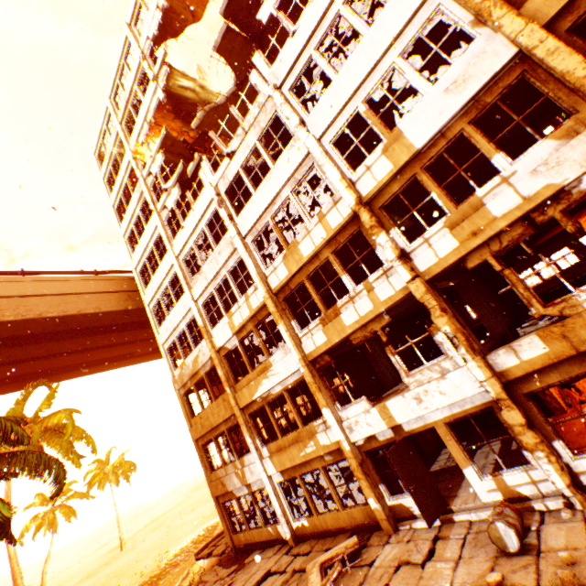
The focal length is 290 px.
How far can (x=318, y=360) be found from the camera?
1069cm

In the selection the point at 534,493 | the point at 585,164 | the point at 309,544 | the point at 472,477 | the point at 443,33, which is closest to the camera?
the point at 585,164

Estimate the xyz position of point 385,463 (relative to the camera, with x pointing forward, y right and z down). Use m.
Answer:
(14.26, 4.48, 8.31)

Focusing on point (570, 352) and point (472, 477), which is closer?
point (570, 352)

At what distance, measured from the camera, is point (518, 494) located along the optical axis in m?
7.02

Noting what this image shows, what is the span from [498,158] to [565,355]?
15.2 ft

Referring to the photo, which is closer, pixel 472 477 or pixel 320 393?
pixel 472 477

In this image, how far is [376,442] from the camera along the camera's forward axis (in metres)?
9.34

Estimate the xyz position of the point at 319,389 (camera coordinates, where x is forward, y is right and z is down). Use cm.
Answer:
(1034, 92, 341)

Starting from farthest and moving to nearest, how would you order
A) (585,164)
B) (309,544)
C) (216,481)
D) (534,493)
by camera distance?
1. (216,481)
2. (309,544)
3. (534,493)
4. (585,164)

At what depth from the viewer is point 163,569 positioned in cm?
2000

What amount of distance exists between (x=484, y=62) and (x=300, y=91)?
7.09 meters

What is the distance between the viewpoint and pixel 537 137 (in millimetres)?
6500

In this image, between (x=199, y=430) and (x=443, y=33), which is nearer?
(x=443, y=33)

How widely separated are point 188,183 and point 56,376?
2152 centimetres

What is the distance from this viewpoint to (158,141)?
17375mm

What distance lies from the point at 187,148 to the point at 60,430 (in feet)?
70.3

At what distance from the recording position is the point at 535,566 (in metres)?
5.36

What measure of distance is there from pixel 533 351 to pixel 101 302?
23732 mm

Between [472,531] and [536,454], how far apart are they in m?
2.52

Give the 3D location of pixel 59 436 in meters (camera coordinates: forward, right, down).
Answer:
(20.44, -16.25, 10.00)

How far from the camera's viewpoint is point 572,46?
6.00 metres

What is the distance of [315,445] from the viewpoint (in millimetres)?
10805
